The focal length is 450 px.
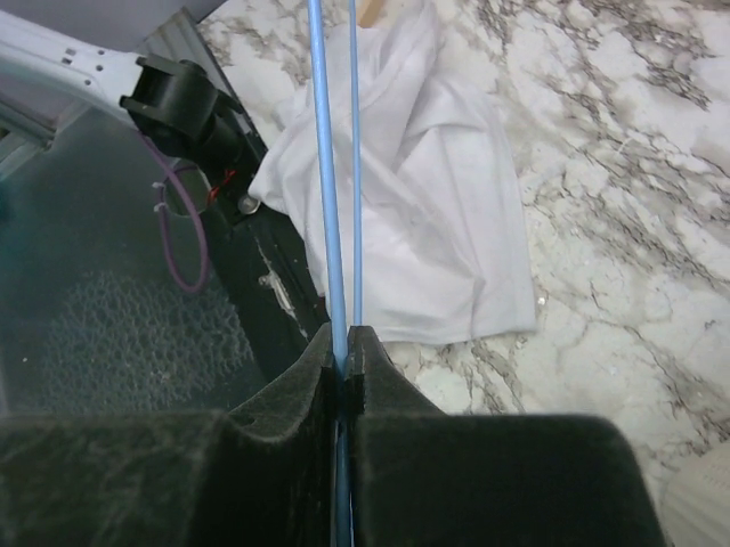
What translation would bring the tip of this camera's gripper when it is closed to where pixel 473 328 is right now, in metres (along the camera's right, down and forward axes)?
(0.108, 0.032, 0.276)

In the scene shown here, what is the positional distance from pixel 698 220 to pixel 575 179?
0.358 ft

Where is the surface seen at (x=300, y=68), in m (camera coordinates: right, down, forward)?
(-0.087, -0.270, 0.583)

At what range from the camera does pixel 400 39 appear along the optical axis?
20.81 inches

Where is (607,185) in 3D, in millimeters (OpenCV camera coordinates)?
(228, -86, 423)

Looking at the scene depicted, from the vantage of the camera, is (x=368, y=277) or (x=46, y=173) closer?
(x=368, y=277)

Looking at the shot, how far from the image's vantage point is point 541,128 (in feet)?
1.50

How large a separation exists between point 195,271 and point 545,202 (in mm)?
408

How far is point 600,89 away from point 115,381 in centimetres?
64.2

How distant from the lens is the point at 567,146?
1.458 feet

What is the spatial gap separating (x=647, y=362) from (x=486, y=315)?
13.9 centimetres

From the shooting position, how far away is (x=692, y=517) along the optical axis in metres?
0.27

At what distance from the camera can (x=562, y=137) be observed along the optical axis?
448mm

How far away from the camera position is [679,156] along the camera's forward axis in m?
0.41

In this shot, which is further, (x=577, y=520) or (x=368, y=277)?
(x=368, y=277)

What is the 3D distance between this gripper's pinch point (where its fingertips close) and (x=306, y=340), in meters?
0.34

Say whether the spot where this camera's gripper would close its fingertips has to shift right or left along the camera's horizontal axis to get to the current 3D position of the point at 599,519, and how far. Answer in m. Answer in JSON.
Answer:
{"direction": "right", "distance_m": 0.022}

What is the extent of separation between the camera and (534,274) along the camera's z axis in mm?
425

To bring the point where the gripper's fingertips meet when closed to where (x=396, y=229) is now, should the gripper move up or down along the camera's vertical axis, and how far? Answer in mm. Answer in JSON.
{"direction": "up", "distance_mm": 66}

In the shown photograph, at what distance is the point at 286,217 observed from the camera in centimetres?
53.0

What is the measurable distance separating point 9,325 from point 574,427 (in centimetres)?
80.7

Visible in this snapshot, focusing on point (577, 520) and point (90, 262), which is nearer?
point (577, 520)

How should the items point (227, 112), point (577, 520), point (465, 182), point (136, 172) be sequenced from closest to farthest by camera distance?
point (577, 520)
point (465, 182)
point (227, 112)
point (136, 172)

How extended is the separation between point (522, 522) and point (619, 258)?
0.43m

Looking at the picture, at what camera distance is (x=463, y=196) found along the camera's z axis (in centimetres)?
46.7

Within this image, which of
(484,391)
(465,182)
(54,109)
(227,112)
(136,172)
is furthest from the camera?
(54,109)

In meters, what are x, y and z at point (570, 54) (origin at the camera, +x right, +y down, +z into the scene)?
(0.214, -0.233, 0.467)
